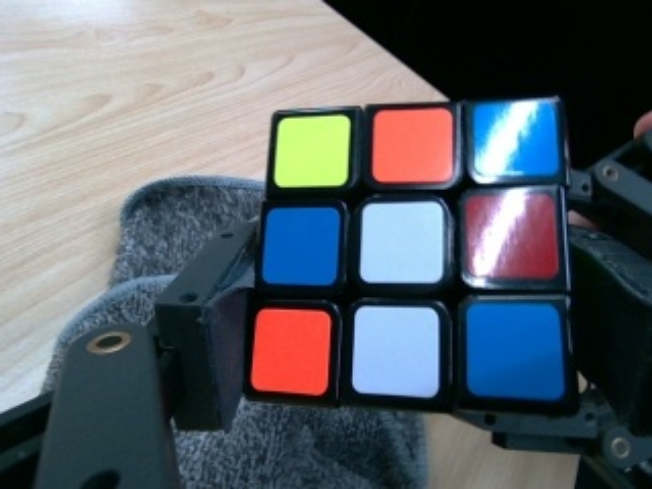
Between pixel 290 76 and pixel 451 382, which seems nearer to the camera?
pixel 451 382

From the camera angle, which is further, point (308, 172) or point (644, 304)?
point (308, 172)

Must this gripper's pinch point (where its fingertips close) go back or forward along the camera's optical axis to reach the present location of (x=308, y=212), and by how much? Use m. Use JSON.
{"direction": "back", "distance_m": 0.022}

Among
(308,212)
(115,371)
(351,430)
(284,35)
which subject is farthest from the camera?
(284,35)

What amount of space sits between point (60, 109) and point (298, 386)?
252 millimetres

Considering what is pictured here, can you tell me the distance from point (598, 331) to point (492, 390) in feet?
0.08

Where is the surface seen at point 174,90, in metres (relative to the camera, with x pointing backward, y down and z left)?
(-0.311, -0.105, 0.103)

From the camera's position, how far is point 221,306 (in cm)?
7.8

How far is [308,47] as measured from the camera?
0.43m

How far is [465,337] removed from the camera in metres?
0.08

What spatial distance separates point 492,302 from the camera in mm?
76

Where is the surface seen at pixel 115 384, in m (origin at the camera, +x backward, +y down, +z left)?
(-0.063, 0.019, 0.029)

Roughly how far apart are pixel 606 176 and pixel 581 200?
0.01 metres

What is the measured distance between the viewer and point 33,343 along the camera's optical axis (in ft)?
0.59

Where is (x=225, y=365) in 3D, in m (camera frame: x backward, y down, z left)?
(-0.080, 0.021, 0.018)

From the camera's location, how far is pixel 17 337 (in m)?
0.18

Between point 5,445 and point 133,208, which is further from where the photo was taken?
point 133,208

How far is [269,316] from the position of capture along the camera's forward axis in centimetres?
8.8

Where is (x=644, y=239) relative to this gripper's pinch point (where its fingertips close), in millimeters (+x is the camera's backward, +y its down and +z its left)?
(-19, -9, -82)

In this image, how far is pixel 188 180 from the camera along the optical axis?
8.68 inches

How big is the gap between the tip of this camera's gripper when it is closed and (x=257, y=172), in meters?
0.20

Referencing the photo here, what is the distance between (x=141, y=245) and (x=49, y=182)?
67 millimetres

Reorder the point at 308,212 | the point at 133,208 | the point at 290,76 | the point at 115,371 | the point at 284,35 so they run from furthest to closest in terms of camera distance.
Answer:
the point at 284,35
the point at 290,76
the point at 133,208
the point at 308,212
the point at 115,371

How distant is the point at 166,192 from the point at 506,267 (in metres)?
0.18

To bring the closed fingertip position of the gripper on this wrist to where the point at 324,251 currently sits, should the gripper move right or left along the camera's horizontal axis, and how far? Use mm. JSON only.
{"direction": "left", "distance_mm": 19}

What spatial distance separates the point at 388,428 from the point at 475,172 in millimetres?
138

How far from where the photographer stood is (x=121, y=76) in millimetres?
300
